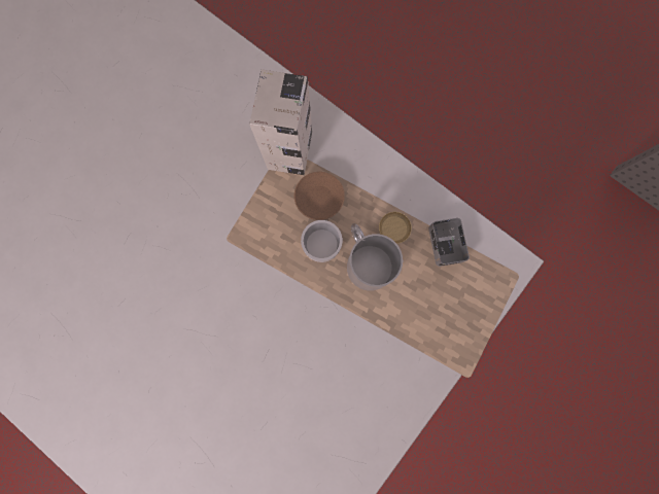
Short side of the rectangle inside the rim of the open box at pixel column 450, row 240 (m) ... 0.053m
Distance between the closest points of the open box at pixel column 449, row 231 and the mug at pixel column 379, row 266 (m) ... 0.084m
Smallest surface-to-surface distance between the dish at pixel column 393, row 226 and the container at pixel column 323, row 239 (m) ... 0.079m
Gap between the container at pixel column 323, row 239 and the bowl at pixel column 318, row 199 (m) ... 0.006m
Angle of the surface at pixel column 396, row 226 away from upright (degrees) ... 90°
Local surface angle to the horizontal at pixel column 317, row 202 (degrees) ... 0°
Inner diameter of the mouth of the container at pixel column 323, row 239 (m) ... 0.067m
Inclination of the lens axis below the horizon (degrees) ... 80°
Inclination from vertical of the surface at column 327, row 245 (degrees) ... 90°
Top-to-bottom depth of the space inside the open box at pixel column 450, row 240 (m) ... 0.031m
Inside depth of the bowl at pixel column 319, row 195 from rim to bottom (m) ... 0.022m
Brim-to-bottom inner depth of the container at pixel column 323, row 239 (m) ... 0.045m
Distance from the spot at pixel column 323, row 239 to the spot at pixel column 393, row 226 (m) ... 0.141m
